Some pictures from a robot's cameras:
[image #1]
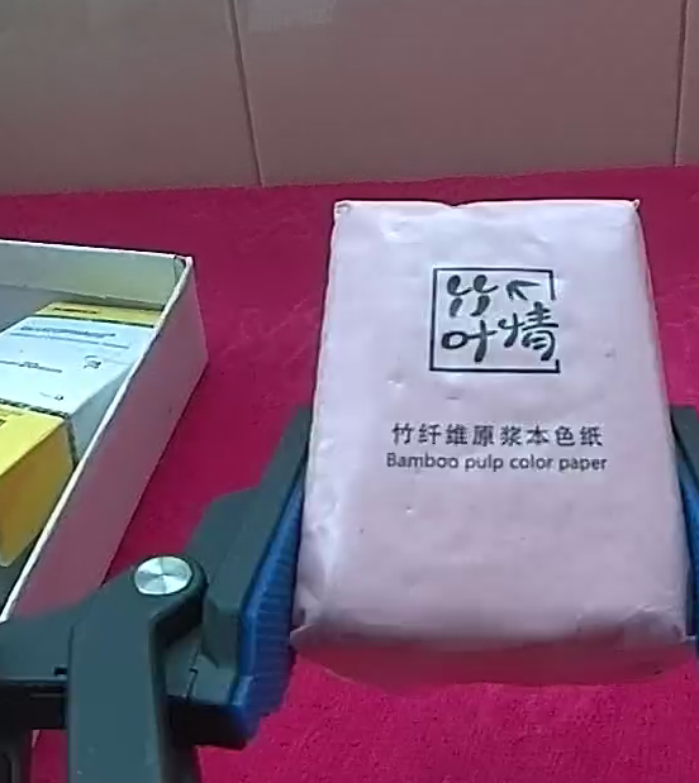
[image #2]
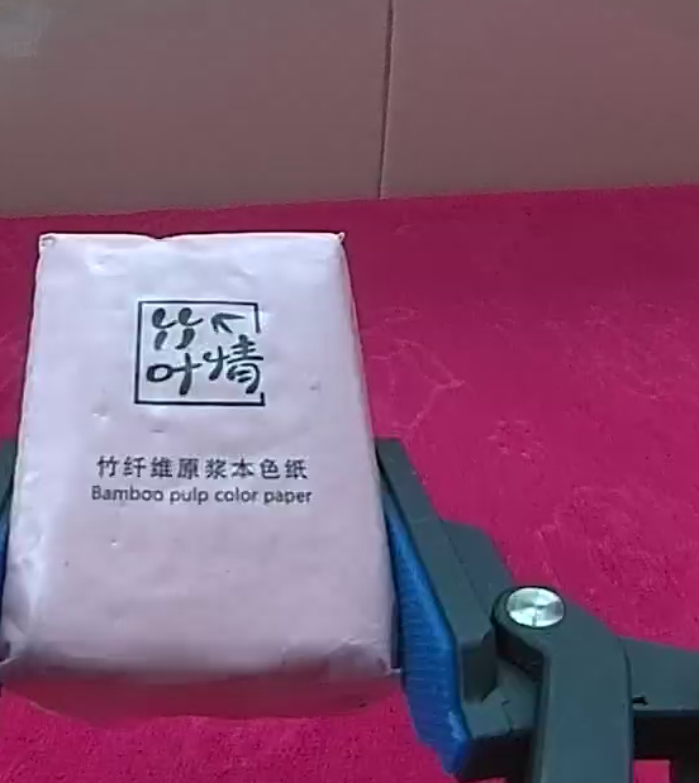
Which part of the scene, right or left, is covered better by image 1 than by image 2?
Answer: Left
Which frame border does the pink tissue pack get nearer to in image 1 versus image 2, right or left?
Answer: Right
